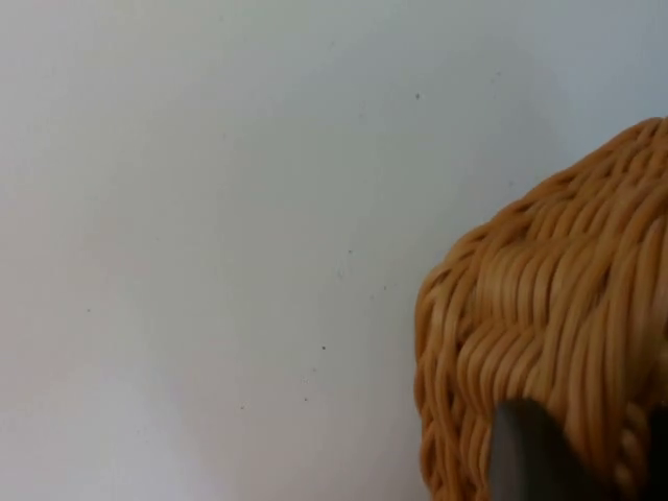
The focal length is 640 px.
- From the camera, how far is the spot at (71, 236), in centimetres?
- 18.0 centimetres
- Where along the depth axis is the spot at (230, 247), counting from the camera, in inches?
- 8.0 inches
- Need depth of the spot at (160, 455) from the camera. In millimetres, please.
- 191 millimetres
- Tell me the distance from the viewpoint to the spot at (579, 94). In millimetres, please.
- 314 millimetres
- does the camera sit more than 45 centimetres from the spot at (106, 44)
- Nope
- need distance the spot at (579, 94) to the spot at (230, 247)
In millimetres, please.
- 203 millimetres
